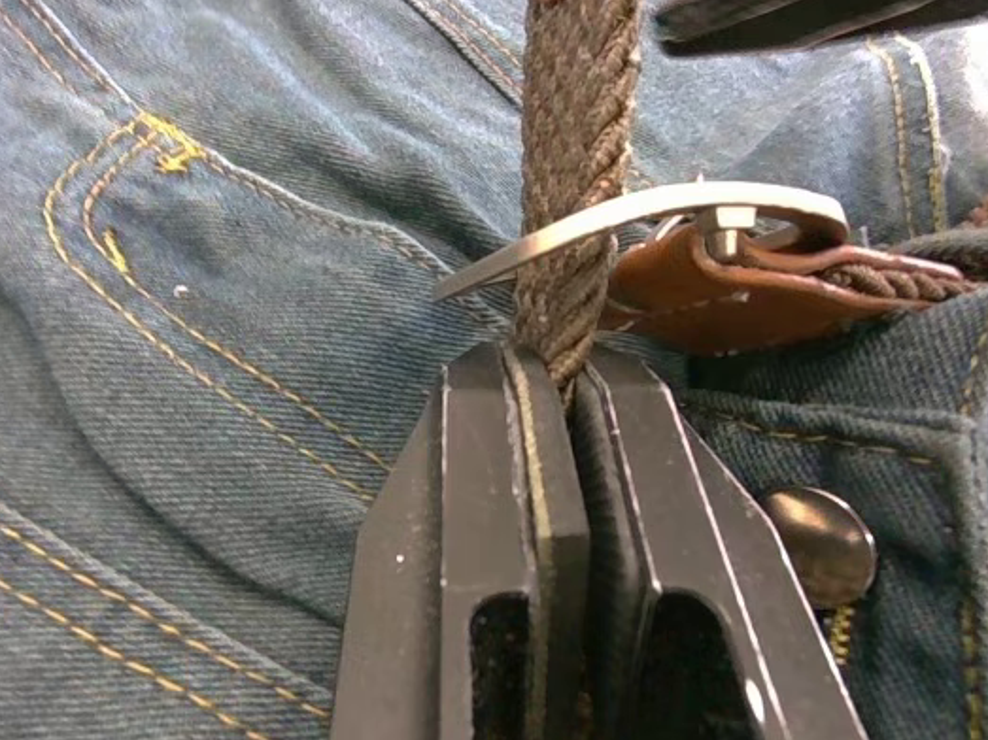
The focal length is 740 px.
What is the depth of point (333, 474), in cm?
10.1
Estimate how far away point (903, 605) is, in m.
0.079
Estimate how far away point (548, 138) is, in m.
0.087
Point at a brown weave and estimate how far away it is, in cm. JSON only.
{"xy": [582, 38], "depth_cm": 8.0}
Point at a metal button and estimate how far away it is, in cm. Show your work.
Pixel: (824, 537)
Edges: (801, 487), (855, 599)
Size in the image = sqrt((855 - 801)**2 + (599 - 487)**2) = 124 px
Real size ~ 1.4 cm
Depth = focal length * real size / size in the image = 740 * 1.4 / 124 = 8.4 cm
